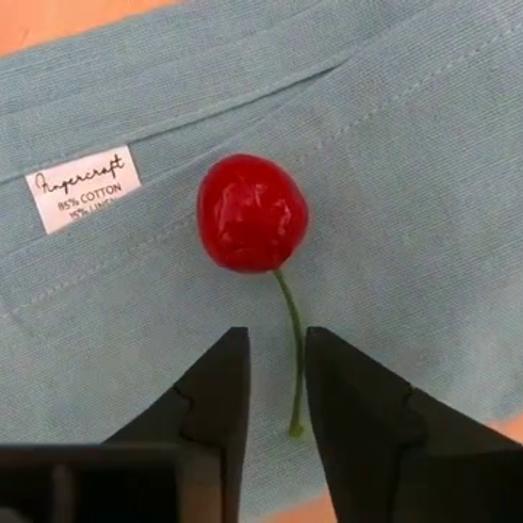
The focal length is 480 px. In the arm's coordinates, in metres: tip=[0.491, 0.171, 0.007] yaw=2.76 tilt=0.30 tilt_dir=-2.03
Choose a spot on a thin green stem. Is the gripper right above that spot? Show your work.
Thin green stem: at (295, 323)
Where the gripper would land: (281, 338)
Offset right in the image: about 0.003 m
Offset up in the image: about 0.004 m
Image right, in the arm's axes = (cos(yaw), sin(yaw)) = (cos(2.76), sin(2.76)) = (-0.928, 0.372)
Image up, in the arm's axes = (-sin(yaw), cos(yaw)) = (-0.372, -0.928)
Move = offset right * image right + offset up * image up = 0.003 * (-0.928, 0.372) + 0.004 * (-0.372, -0.928) = (-0.004, -0.003) m
Goal = tip + move = (0.491, 0.171) + (-0.004, -0.003) = (0.487, 0.168) m
Distance to move = sqrt((-0.004)^2 + (-0.003)^2) = 0.005 m
Lined up (within 0.02 m)? 0.005 < 0.02, so yes
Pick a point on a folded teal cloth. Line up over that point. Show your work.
Folded teal cloth: at (475, 191)
Where the gripper would land: (281, 338)
Offset right in the image: about 0.045 m
Offset up in the image: about 0.036 m
Image right, in the arm's axes = (cos(yaw), sin(yaw)) = (cos(2.76), sin(2.76)) = (-0.928, 0.372)
Image up, in the arm's axes = (-sin(yaw), cos(yaw)) = (-0.372, -0.928)
Move = offset right * image right + offset up * image up = 0.045 * (-0.928, 0.372) + 0.036 * (-0.372, -0.928) = (-0.055, -0.017) m
Goal = tip + move = (0.491, 0.171) + (-0.055, -0.017) = (0.436, 0.154) m
Distance to move = sqrt((-0.055)^2 + (-0.017)^2) = 0.058 m
Lined up already (within 0.02 m)? 0.058 >= 0.02, so no
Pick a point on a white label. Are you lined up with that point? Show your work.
White label: at (86, 186)
Where the gripper would land: (281, 338)
Offset right in the image: about -0.047 m
Offset up in the image: about 0.037 m
Image right, in the arm's axes = (cos(yaw), sin(yaw)) = (cos(2.76), sin(2.76)) = (-0.928, 0.372)
Image up, in the arm's axes = (-sin(yaw), cos(yaw)) = (-0.372, -0.928)
Move = offset right * image right + offset up * image up = -0.047 * (-0.928, 0.372) + 0.037 * (-0.372, -0.928) = (0.030, -0.052) m
Goal = tip + move = (0.491, 0.171) + (0.030, -0.052) = (0.521, 0.119) m
Distance to move = sqrt(0.030^2 + (-0.052)^2) = 0.060 m
Lined up (within 0.02 m)? 0.060 >= 0.02, so no
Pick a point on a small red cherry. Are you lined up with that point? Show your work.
Small red cherry: at (250, 212)
Where the gripper would land: (281, 338)
Offset right in the image: about -0.009 m
Offset up in the image: about 0.030 m
Image right, in the arm's axes = (cos(yaw), sin(yaw)) = (cos(2.76), sin(2.76)) = (-0.928, 0.372)
Image up, in the arm's axes = (-sin(yaw), cos(yaw)) = (-0.372, -0.928)
Move = offset right * image right + offset up * image up = -0.009 * (-0.928, 0.372) + 0.030 * (-0.372, -0.928) = (-0.003, -0.031) m
Goal = tip + move = (0.491, 0.171) + (-0.003, -0.031) = (0.488, 0.140) m
Distance to move = sqrt((-0.003)^2 + (-0.031)^2) = 0.031 m
Lined up (within 0.02 m)? 0.031 >= 0.02, so no
